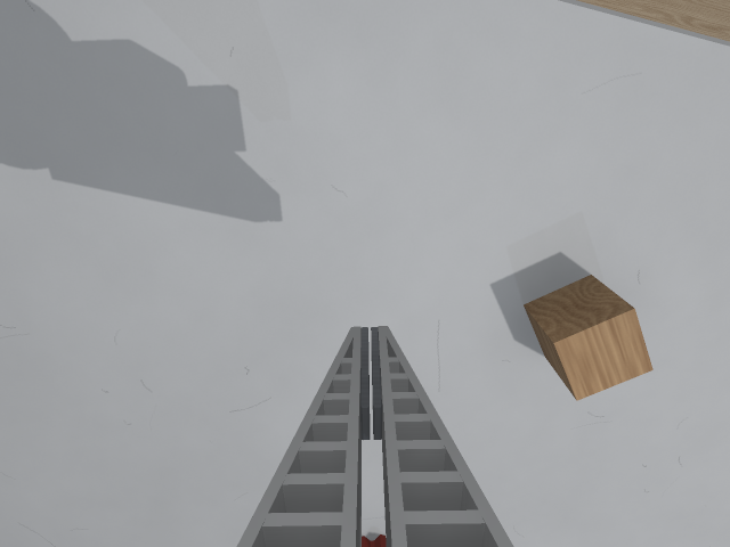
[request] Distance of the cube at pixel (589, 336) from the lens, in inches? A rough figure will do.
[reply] I'd say 7 in.
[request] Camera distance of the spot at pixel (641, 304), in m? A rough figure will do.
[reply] Around 0.22 m.
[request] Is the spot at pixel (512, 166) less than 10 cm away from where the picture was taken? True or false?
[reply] false
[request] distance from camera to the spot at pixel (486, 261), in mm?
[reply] 208 mm or so.
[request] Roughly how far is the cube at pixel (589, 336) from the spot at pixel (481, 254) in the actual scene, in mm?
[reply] It's about 58 mm.
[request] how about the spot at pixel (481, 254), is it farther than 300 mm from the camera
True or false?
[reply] false
